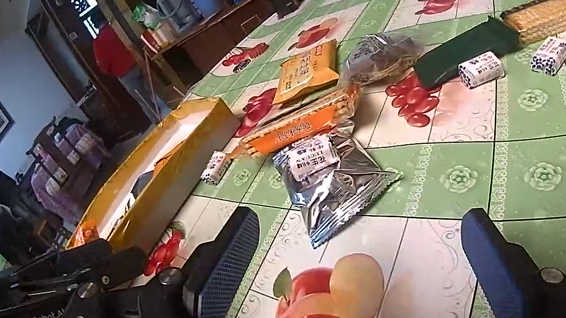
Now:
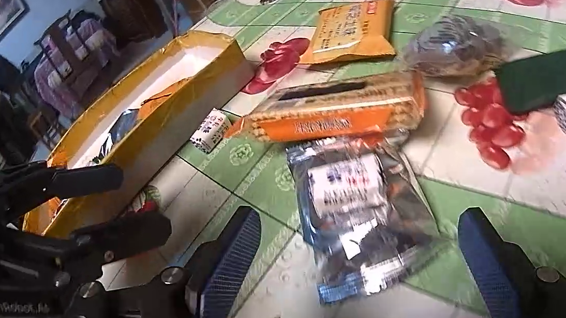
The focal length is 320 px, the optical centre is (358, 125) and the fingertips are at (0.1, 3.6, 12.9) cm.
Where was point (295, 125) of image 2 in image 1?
[274, 137]
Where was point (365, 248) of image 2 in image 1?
[332, 191]
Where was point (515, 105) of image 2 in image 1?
[428, 83]
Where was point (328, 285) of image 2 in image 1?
[315, 230]
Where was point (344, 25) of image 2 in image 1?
[300, 68]
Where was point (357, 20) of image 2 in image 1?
[309, 62]
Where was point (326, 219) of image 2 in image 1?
[303, 183]
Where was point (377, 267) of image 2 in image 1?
[343, 204]
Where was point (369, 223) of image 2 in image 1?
[330, 174]
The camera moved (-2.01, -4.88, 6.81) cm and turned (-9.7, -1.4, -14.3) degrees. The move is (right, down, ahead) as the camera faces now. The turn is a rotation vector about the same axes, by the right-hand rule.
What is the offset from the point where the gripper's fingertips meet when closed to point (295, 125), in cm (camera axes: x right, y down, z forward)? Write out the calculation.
In image 1: (274, 137)
Lens distortion: small
With the camera's turn undone = (274, 137) rotated by (9.7, 1.4, 14.3) degrees = (288, 63)
Disparity in y = 63 − 125 = -62 px
Pixels from centre = 63 − 125 = -62 px
Depth = (focal length × move down − pixels from centre × move ahead) / disparity = (320 × (-4.88) − (-62) × 6.81) / (-62) = (-1561.6 − (-422.22)) / (-62) = -1139.38 / (-62) = 18.4 cm
Right of the camera = (x − centre x) × depth / focal length = (295 − 358) × 18.4 / 320 = -3.6 cm
Down from the camera = (y − centre y) × depth / focal length = (125 − 125) × 18.4 / 320 = 0.0 cm
Offset = (right, down, depth) − fingertips = (-3.6, 0.0, 18.4) − (0.1, 3.6, 12.9) = (-3.7, -3.6, 5.5) cm
Would the fingertips close on that exact spot? no
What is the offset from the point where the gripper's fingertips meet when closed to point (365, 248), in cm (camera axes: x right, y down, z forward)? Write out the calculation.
In image 1: (332, 191)
Lens distortion: small
With the camera's turn undone = (332, 191) rotated by (9.7, 1.4, 14.3) degrees = (332, 129)
Disparity in y = 129 − 248 = -119 px
Pixels from centre = 129 − 125 = 4 px
Depth = (focal length × move down − pixels from centre × move ahead) / disparity = (320 × (-4.88) − 4 × 6.81) / (-119) = (-1561.6 − 27.24) / (-119) = -1588.84 / (-119) = 13.4 cm
Right of the camera ≈ 0.3 cm
Down from the camera ≈ 5.4 cm
Offset = (right, down, depth) − fingertips = (0.3, 5.4, 13.4) − (0.1, 3.6, 12.9) = (0.2, 1.8, 0.5) cm
Would the fingertips close on that exact spot? no
